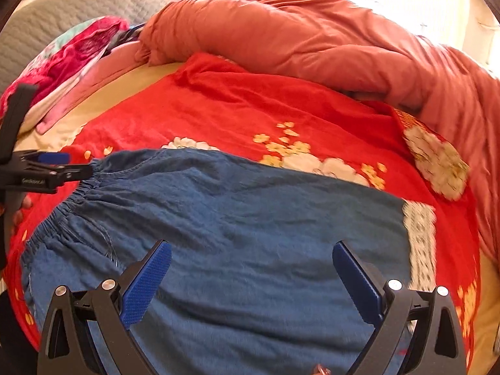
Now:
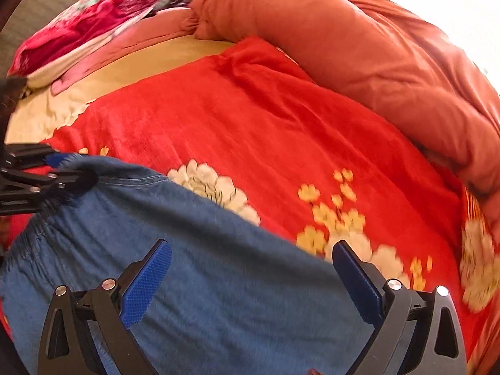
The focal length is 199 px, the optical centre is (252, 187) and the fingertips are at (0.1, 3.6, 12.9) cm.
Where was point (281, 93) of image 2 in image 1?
[227, 86]
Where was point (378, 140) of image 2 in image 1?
[307, 96]
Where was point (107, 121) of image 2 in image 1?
[105, 131]
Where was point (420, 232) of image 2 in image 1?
[364, 148]
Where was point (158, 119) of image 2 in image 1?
[144, 122]
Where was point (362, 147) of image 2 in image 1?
[295, 104]
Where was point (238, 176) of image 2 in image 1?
[209, 140]
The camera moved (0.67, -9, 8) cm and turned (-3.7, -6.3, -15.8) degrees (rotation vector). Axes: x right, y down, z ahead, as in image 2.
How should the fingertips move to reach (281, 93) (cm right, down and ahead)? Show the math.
Same point in image 1: (227, 86)
Lens distortion: too large to triangulate
Estimated depth ≈ 28.6 cm
Right of the camera ≈ 4.6 cm
Down from the camera ≈ -14.8 cm
From the fingertips = (right, down, depth) - fingertips = (4.6, -14.8, 28.6) - (0.1, 3.6, 12.9) = (4.5, -18.4, 15.7) cm
Is that point where the fingertips would close? no
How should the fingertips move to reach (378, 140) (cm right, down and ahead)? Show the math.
Same point in image 1: (307, 96)
Lens distortion: too large to triangulate
Estimated depth ≈ 24.3 cm
Right of the camera ≈ 18.4 cm
Down from the camera ≈ -6.8 cm
From the fingertips = (right, down, depth) - fingertips = (18.4, -6.8, 24.3) - (0.1, 3.6, 12.9) = (18.3, -10.4, 11.4) cm
Is that point where the fingertips would close? no
